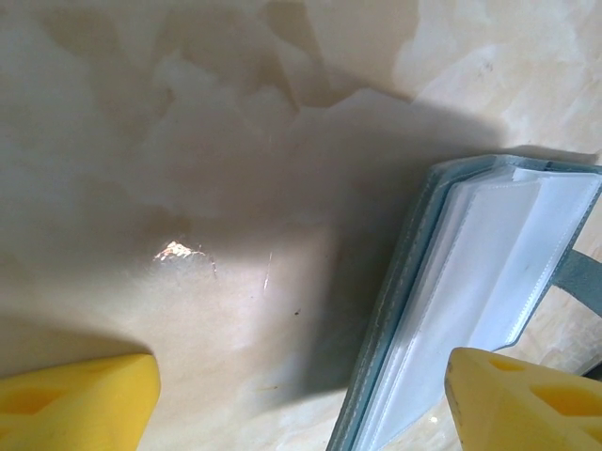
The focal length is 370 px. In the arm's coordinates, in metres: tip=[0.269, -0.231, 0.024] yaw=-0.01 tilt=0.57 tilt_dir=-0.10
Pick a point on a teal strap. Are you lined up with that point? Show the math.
Teal strap: pixel (578, 277)
Where the gripper would land: (267, 324)
Error right in the image ≈ 0.158 m
Error up in the image ≈ -0.032 m, after correcting for the viewing angle (in raw pixels, the point is above the landing spot)
Image right, in the arm's axes = (cos(yaw), sin(yaw)) = (cos(-0.01), sin(-0.01)) = (1.000, -0.010)
Image up, in the arm's axes = (-sin(yaw), cos(yaw)) = (0.010, 1.000)
Move = error right × image right + error up × image up = 0.158 × (1.000, -0.010) + (-0.032) × (0.010, 1.000) = (0.158, -0.034) m
Goal = tip + move = (0.269, -0.231) + (0.158, -0.034) = (0.427, -0.265) m
Distance to move = √(0.158² + (-0.034)²) = 0.162 m
Lined up (within 0.02 m)? 0.162 ≥ 0.02, so no
